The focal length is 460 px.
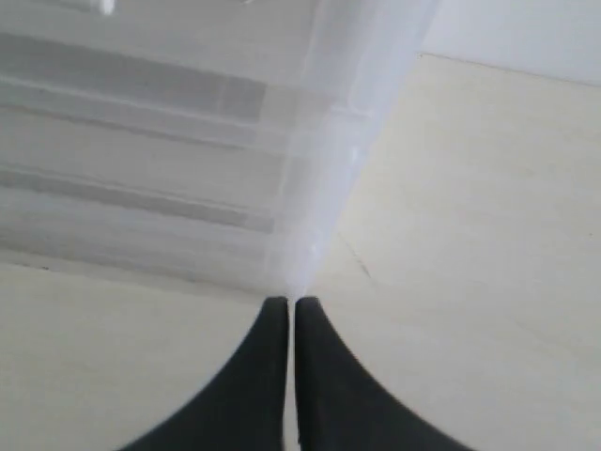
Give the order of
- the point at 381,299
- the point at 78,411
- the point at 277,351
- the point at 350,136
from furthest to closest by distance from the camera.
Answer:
the point at 350,136 > the point at 381,299 > the point at 78,411 > the point at 277,351

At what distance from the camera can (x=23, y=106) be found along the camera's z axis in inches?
12.88

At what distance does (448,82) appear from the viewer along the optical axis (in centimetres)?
39.6

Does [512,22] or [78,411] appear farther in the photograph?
[512,22]

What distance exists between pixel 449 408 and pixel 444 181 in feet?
0.507

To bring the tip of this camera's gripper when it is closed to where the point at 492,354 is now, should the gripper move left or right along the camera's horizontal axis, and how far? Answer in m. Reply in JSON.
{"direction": "right", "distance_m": 0.115}

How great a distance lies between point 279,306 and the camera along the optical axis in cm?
10.9

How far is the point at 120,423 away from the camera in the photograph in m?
0.232

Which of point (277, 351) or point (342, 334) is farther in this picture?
point (342, 334)

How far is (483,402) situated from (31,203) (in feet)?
0.952

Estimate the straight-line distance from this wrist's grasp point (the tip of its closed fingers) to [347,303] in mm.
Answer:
165

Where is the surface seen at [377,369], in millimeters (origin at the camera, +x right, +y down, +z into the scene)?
(44, 92, 262)

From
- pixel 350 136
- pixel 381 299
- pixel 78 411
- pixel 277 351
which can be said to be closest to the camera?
pixel 277 351

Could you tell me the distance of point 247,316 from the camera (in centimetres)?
26.7

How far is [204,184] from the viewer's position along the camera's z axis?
0.311 meters

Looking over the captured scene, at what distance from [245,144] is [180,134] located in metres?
0.046

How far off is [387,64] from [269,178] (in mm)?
160

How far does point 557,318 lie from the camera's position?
0.960 feet

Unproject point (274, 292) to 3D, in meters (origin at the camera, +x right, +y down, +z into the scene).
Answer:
(-0.015, 0.052, 0.276)

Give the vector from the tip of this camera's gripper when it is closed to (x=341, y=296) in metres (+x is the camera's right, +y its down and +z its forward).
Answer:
(0.026, 0.023, 0.162)

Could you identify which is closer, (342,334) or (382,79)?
(342,334)

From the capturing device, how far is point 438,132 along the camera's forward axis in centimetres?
36.4

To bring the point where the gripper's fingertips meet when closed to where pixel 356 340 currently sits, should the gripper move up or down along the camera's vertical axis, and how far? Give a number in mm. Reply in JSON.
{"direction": "down", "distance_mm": 46}

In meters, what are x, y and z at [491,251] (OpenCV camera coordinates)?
(0.129, 0.030, 0.312)

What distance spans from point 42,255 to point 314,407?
0.813ft

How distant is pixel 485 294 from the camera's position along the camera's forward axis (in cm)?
29.5

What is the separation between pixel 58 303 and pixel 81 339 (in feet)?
0.082
